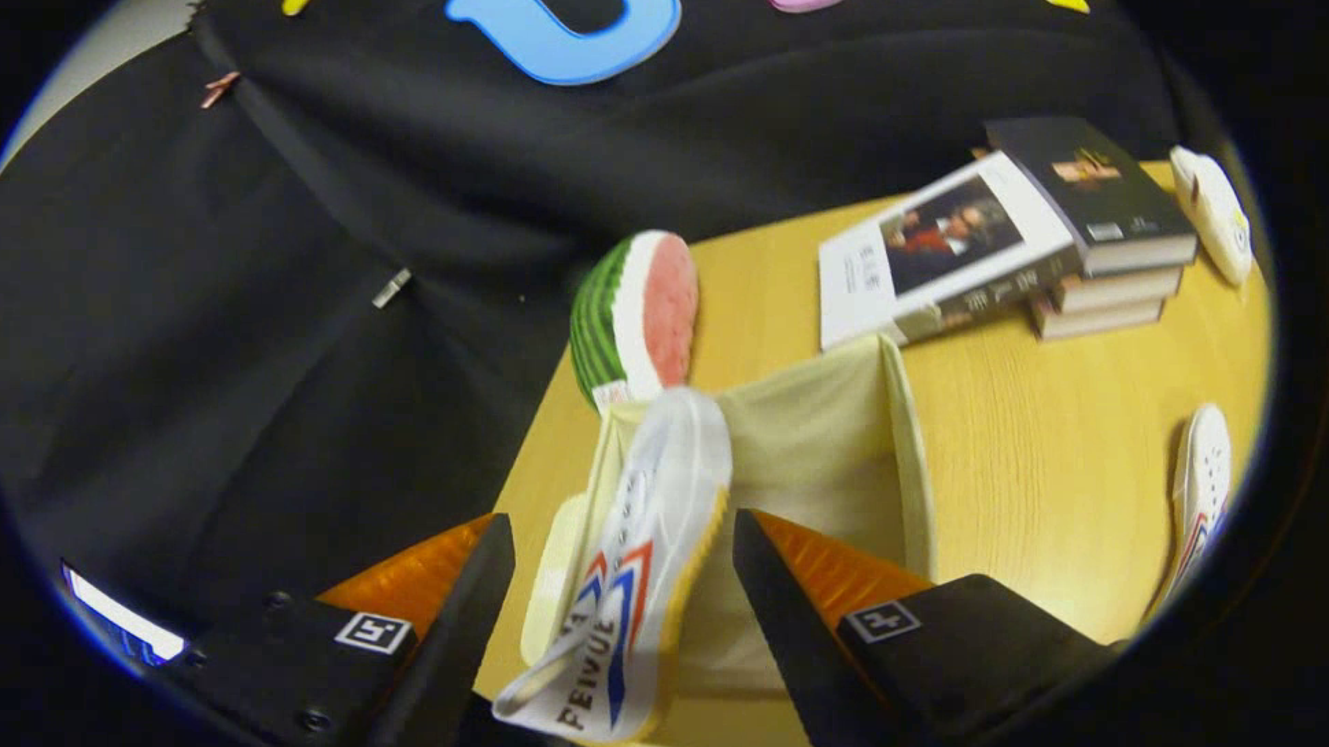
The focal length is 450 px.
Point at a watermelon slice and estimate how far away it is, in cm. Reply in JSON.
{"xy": [635, 317], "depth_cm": 49.8}
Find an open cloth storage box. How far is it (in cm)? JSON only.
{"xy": [833, 451], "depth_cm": 30.6}
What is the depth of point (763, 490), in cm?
35.8
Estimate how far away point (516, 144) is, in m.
0.700
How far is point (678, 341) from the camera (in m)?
0.521
